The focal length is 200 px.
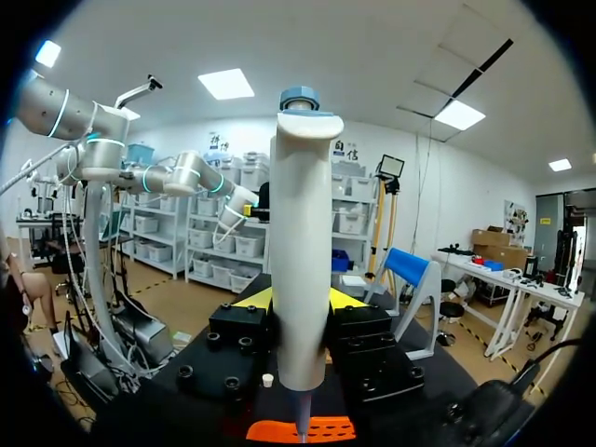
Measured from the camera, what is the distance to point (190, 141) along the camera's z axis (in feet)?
9.489

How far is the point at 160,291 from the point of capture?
1843 millimetres

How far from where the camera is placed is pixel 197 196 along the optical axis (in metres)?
2.632

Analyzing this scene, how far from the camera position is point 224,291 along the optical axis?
2.349m

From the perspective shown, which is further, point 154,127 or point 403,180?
point 154,127

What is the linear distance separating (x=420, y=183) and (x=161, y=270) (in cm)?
427.4

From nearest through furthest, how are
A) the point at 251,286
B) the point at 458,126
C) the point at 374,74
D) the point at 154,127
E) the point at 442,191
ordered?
the point at 251,286
the point at 374,74
the point at 458,126
the point at 442,191
the point at 154,127

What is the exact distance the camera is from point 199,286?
7.562 ft

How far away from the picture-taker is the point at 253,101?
239.2cm

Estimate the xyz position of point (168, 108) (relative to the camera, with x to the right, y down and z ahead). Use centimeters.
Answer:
(-222.9, -181.5, 232.6)

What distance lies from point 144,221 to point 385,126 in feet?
13.508

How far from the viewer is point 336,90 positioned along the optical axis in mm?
1985

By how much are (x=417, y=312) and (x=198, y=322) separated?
262.1 cm

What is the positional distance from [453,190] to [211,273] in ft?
12.950

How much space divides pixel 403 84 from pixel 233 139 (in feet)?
8.369

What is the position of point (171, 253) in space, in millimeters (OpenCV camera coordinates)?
(-2227, 618, 2789)

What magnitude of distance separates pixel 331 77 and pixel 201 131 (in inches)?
92.95

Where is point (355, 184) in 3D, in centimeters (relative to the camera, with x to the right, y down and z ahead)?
(60.5, -37.3, 216.5)

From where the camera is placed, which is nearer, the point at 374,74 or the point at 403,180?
the point at 374,74

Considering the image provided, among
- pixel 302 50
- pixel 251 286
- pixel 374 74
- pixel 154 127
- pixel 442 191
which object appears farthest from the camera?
pixel 154 127

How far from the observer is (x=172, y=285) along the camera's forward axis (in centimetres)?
209.7

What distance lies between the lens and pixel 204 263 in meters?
2.342

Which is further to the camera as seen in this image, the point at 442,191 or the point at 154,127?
the point at 154,127
